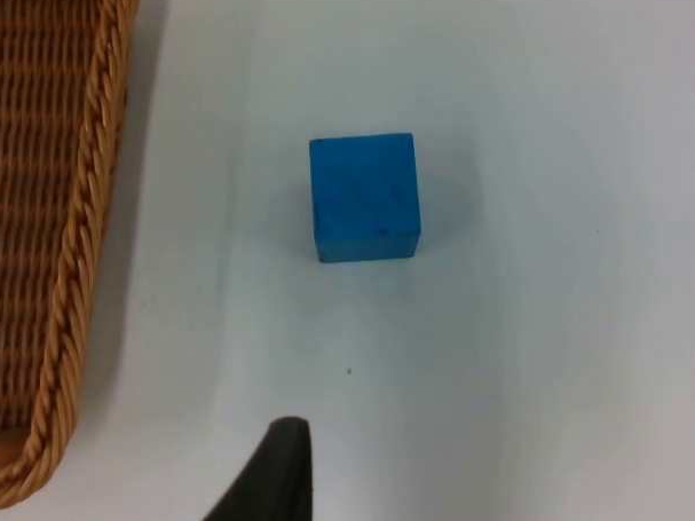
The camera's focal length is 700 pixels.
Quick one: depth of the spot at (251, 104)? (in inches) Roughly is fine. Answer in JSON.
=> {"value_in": 15}
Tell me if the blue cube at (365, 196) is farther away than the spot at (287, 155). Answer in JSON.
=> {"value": false}
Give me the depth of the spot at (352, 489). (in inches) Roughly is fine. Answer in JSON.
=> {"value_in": 13}
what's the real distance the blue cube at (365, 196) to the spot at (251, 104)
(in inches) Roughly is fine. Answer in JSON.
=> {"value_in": 4}
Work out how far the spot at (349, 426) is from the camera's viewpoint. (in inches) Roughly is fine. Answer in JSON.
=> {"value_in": 14}
